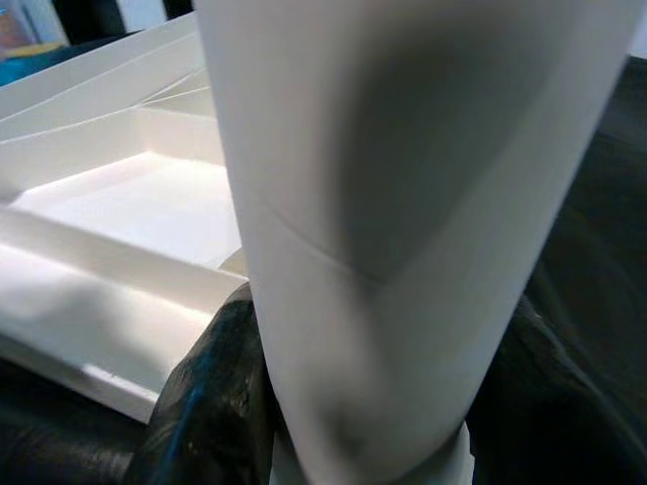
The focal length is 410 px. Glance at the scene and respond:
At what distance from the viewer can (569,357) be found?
6.0cm

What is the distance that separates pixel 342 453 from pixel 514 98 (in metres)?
0.053

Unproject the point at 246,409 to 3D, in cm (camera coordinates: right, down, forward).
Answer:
(-1.1, 2.5, 5.9)

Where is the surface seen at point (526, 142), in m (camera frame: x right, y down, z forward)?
(0.024, -0.011, 0.049)

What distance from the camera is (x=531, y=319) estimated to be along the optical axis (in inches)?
2.56

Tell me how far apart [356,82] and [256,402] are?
47 millimetres

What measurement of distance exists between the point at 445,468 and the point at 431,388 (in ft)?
0.067

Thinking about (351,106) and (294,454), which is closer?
(351,106)

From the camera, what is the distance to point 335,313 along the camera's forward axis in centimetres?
5.1

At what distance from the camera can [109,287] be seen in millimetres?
177

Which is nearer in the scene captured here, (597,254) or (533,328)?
(533,328)

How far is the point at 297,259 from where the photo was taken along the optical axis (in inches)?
2.02

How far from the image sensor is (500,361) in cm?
6.1

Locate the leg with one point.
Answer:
[384,202]

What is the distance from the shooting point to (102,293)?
175 millimetres

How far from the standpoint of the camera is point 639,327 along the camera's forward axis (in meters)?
0.177

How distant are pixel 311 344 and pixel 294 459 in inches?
1.09

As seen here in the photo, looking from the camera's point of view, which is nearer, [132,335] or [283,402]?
[283,402]
